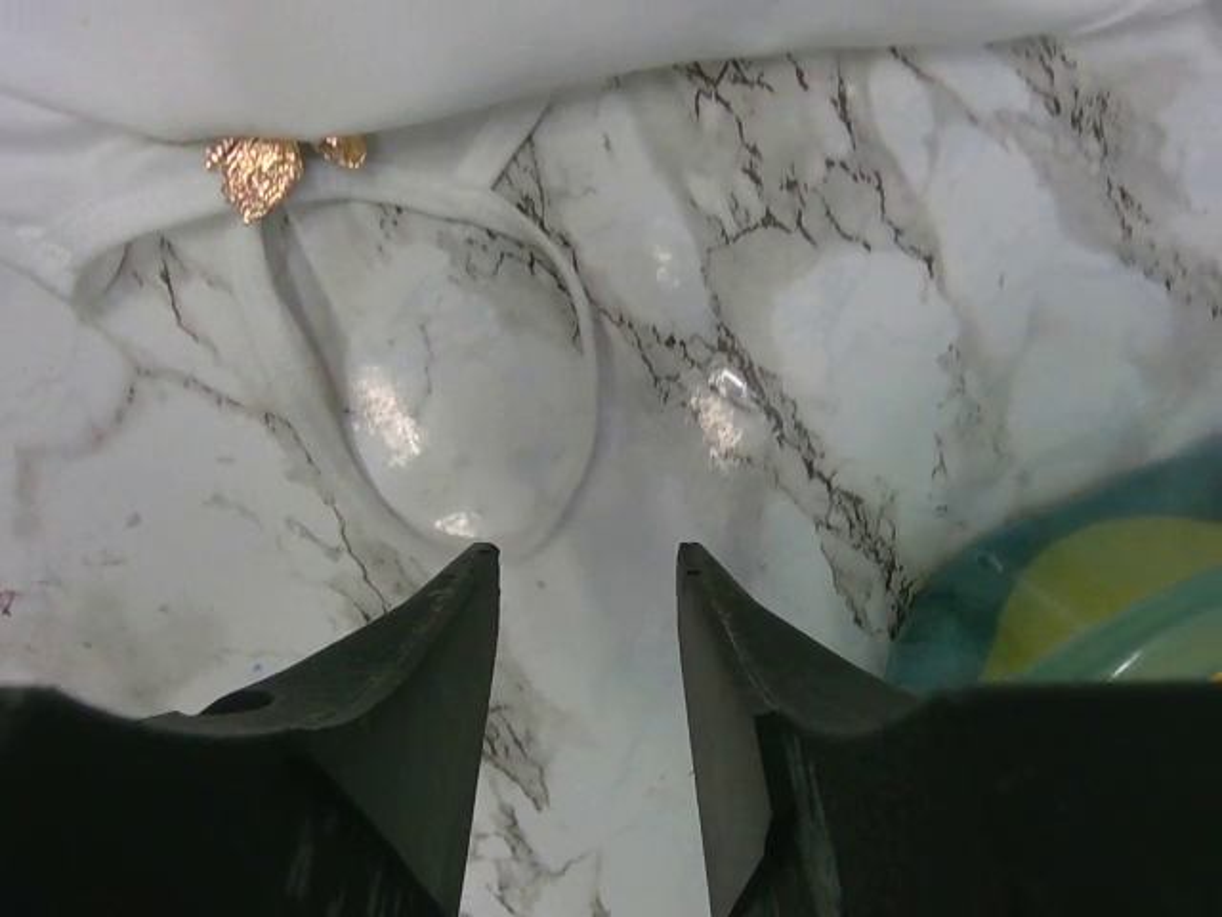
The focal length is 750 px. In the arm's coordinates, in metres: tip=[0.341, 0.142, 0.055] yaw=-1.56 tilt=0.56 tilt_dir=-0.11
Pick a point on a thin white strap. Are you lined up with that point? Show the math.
Thin white strap: at (302, 390)
Spot straight below the gripper: (578, 490)
Error right in the image ≈ -0.064 m
Error up in the image ≈ 0.028 m
Image right, in the arm's axes = (cos(yaw), sin(yaw)) = (cos(-1.56), sin(-1.56)) = (0.011, -1.000)
Image up, in the arm's axes = (-sin(yaw), cos(yaw)) = (1.000, 0.011)
Move = error right × image right + error up × image up = -0.064 × (0.011, -1.000) + 0.028 × (1.000, 0.011) = (0.027, 0.064) m
New position = tip + move = (0.341, 0.142) + (0.027, 0.064) = (0.368, 0.206) m
Length of the move = √(0.027² + 0.064²) = 0.069 m
Lined up (within 0.02 m)? 0.069 ≥ 0.02, so no
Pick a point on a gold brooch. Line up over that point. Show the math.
Gold brooch: at (260, 170)
Spot straight below the gripper: (578, 490)
Error right in the image ≈ -0.063 m
Error up in the image ≈ 0.076 m
Image right, in the arm's axes = (cos(yaw), sin(yaw)) = (cos(-1.56), sin(-1.56)) = (0.011, -1.000)
Image up, in the arm's axes = (-sin(yaw), cos(yaw)) = (1.000, 0.011)
Move = error right × image right + error up × image up = -0.063 × (0.011, -1.000) + 0.076 × (1.000, 0.011) = (0.075, 0.064) m
New position = tip + move = (0.341, 0.142) + (0.075, 0.064) = (0.416, 0.206) m
Length of the move = √(0.075² + 0.064²) = 0.099 m
Lined up before moving (within 0.02 m)? 0.099 ≥ 0.02, so no
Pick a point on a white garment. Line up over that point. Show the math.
White garment: at (117, 94)
Spot straight below the gripper: (578, 490)
Error right in the image ≈ -0.092 m
Error up in the image ≈ 0.091 m
Image right, in the arm's axes = (cos(yaw), sin(yaw)) = (cos(-1.56), sin(-1.56)) = (0.011, -1.000)
Image up, in the arm's axes = (-sin(yaw), cos(yaw)) = (1.000, 0.011)
Move = error right × image right + error up × image up = -0.092 × (0.011, -1.000) + 0.091 × (1.000, 0.011) = (0.090, 0.093) m
New position = tip + move = (0.341, 0.142) + (0.090, 0.093) = (0.431, 0.235) m
Length of the move = √(0.090² + 0.093²) = 0.129 m
Lined up before moving (within 0.02 m)? 0.129 ≥ 0.02, so no
